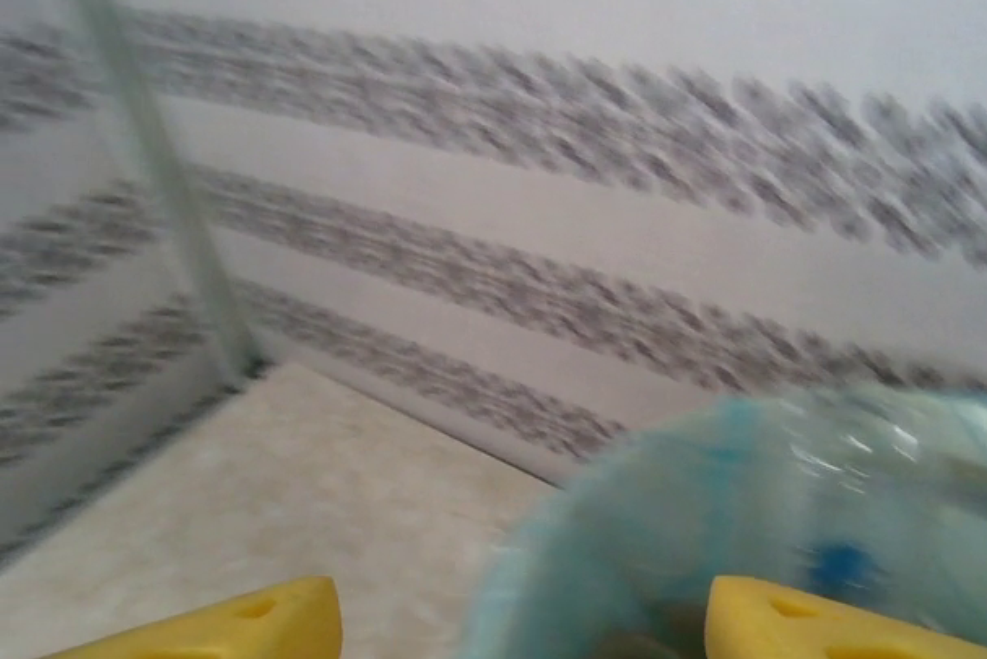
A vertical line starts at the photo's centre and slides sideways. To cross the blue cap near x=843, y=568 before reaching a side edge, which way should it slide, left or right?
right
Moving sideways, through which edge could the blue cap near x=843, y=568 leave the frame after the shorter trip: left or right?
right
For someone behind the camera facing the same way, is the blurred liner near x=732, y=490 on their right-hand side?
yes
